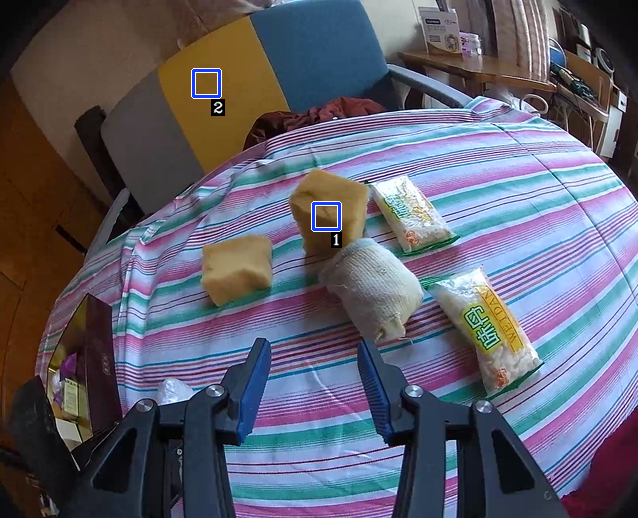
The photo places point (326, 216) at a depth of 17.2cm.
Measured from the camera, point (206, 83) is 56.6cm away.
